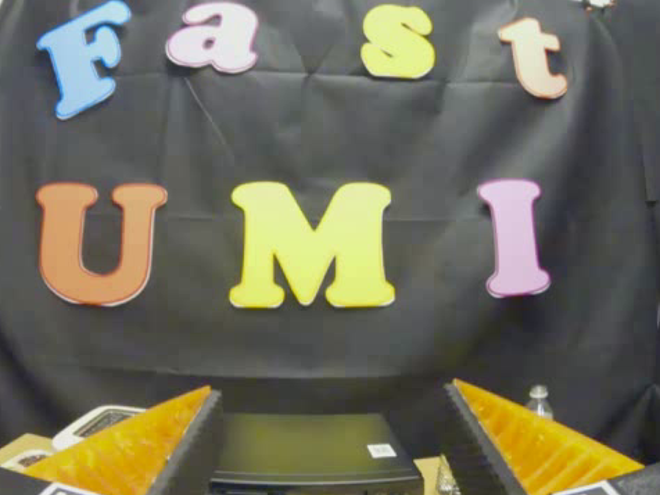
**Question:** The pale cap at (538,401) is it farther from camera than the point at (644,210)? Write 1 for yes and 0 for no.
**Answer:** 0

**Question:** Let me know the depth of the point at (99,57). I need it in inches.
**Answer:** Roughly 39.2 inches from the viewpoint.

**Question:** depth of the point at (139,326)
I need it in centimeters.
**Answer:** Roughly 88.3 centimeters.

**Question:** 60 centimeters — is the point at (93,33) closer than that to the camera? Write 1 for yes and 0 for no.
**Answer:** 0

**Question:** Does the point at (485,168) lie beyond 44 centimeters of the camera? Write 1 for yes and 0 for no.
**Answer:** 1

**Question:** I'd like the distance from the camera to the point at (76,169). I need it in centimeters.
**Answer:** The point at (76,169) sits about 93.6 centimeters away.

